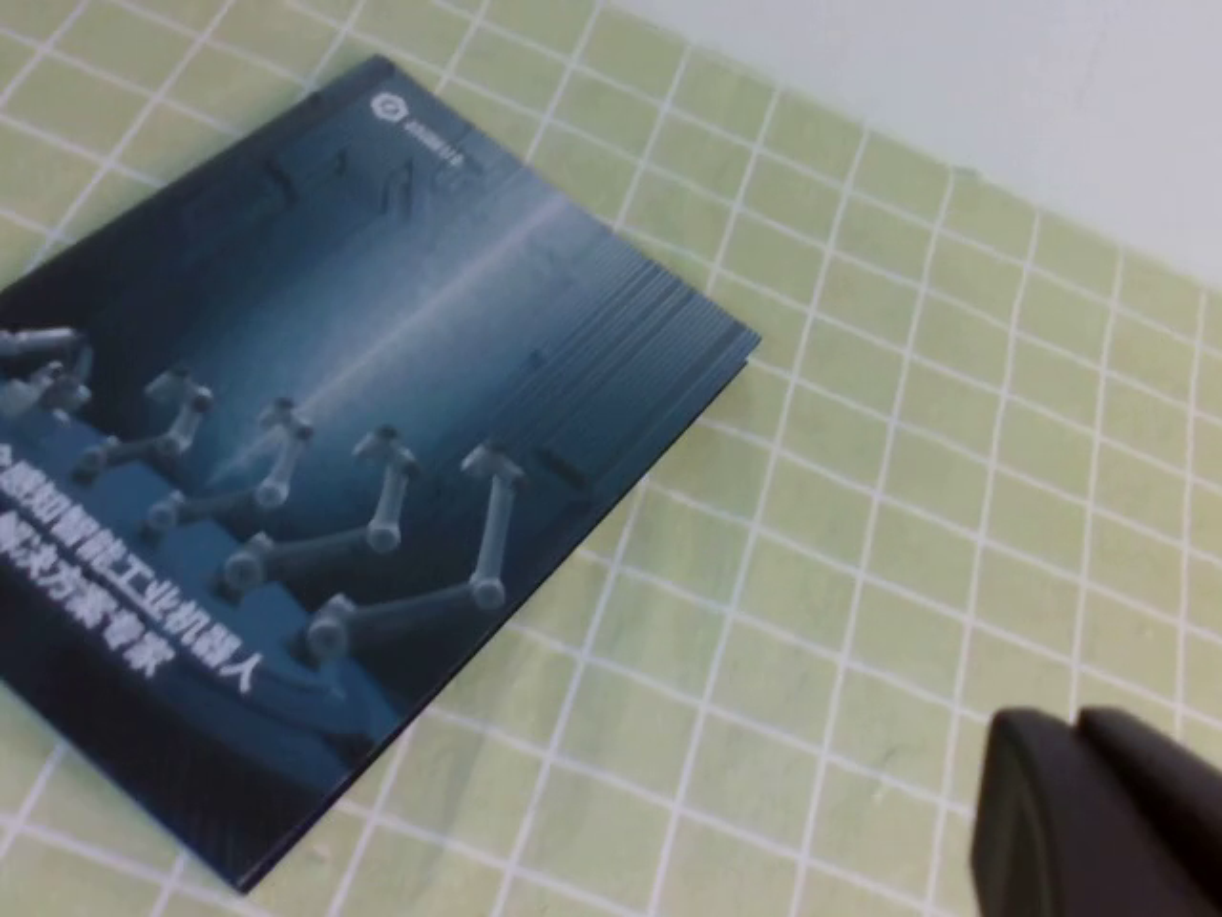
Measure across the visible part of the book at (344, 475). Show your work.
True span ≈ 20.9 cm
Edges: (88, 237), (503, 623)
Apparent span = sqrt((503 - 88)^2 + (623 - 237)^2) = 567 px
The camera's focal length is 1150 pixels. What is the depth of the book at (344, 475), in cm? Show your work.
Distance = focal length * true span / apparent span = 1150 * 20.9 / 567 = 42.4 cm
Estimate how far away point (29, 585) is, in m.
0.370
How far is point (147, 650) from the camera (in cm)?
37.2
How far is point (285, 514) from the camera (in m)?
0.405
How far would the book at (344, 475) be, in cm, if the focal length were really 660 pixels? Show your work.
Distance = focal length * true span / apparent span = 660 * 20.9 / 567 = 24.3 cm
